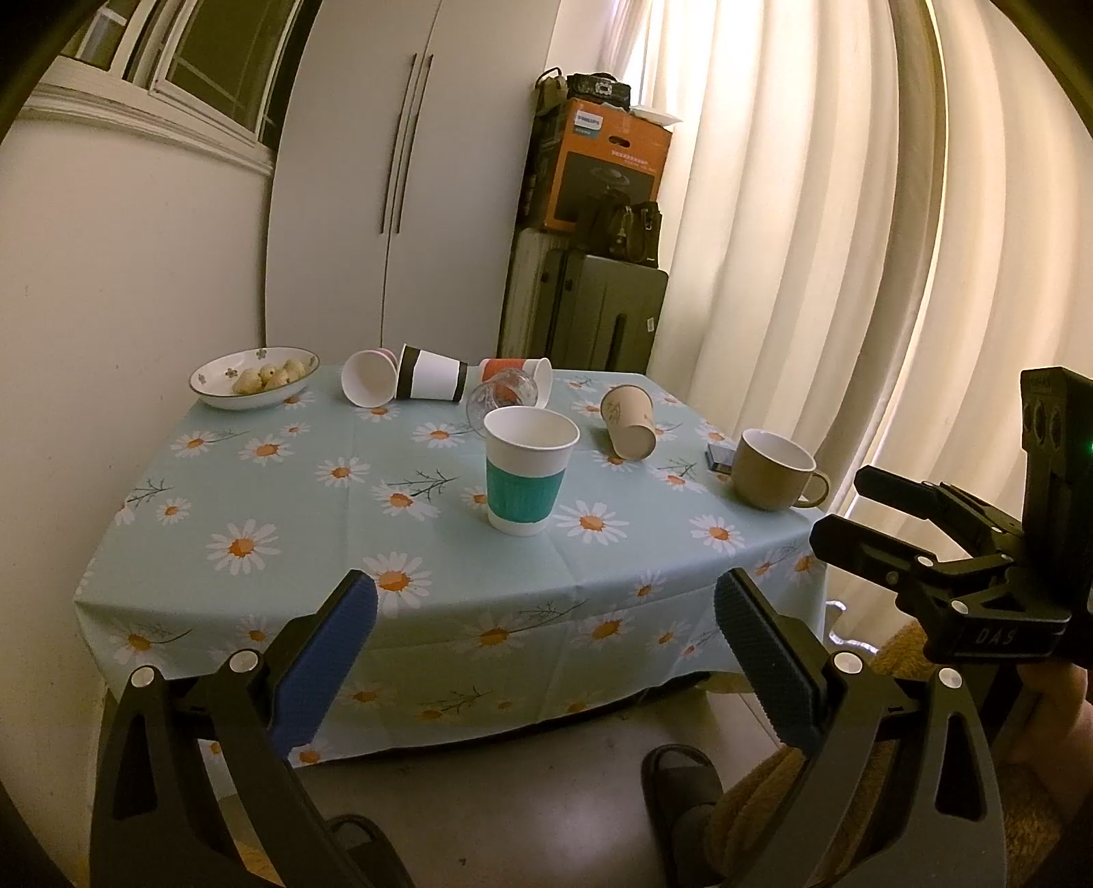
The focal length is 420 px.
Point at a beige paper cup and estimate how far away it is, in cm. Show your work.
Location: (629, 421)
Edges: (605, 426), (654, 419)
Size in pixels = √((654 - 605)² + (426 - 419)²) = 49 px
Physical size ≈ 5.9 cm
Distance = focal length × physical size / size in pixels = 420 × 5.9 / 49 = 50.6 cm
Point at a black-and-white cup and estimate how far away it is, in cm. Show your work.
Location: (432, 373)
Edges: (429, 400), (435, 353)
Size in pixels = √((435 - 429)² + (400 - 353)²) = 47 px
Physical size ≈ 6.2 cm
Distance = focal length × physical size / size in pixels = 420 × 6.2 / 47 = 55.4 cm
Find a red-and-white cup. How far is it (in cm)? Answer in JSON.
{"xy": [544, 382], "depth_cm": 58.2}
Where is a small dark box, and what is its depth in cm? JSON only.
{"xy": [719, 457], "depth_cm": 53.0}
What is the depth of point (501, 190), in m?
1.437
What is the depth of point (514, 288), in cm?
163.7
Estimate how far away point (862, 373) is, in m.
0.726
